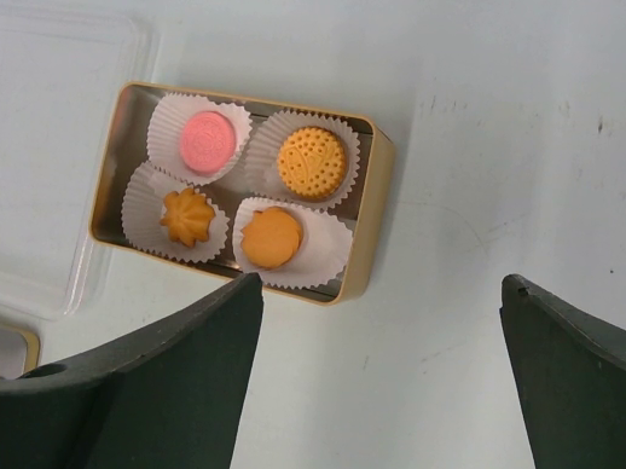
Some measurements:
**Would cropping away the left half of this picture keep the pink cookie at column 207, row 139 in view? Answer in JSON.**
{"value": "no"}

**Which horizontal direction in the image must a gripper holding the pink cookie at column 207, row 139 go to deliver it to the round orange cookie at column 312, row 155, right or left? Answer in JSON.**
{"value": "right"}

